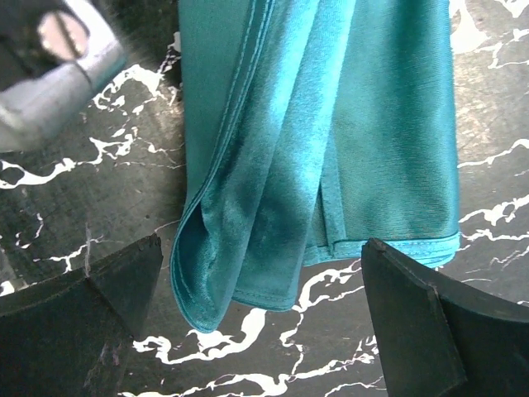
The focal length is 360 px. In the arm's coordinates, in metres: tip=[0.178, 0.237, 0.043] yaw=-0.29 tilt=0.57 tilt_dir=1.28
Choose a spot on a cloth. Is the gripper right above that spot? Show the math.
Cloth: at (316, 78)
Where the gripper would land: (258, 243)
Gap right in the picture ≈ 0.023 m
Gap up in the picture ≈ 0.066 m
Picture right, in the arm's axes = (cos(yaw), sin(yaw)) = (cos(-0.29), sin(-0.29)) = (0.958, -0.286)
Picture up, in the arm's axes = (-sin(yaw), cos(yaw)) = (0.286, 0.958)
Move = gap right × picture right + gap up × picture up = 0.023 × (0.958, -0.286) + 0.066 × (0.286, 0.958) = (0.041, 0.057) m
Target = tip + move = (0.178, 0.237) + (0.041, 0.057) = (0.219, 0.294) m
Length of the move = √(0.041² + 0.057²) = 0.070 m
Lined up (within 0.02 m)? 0.070 ≥ 0.02, so no
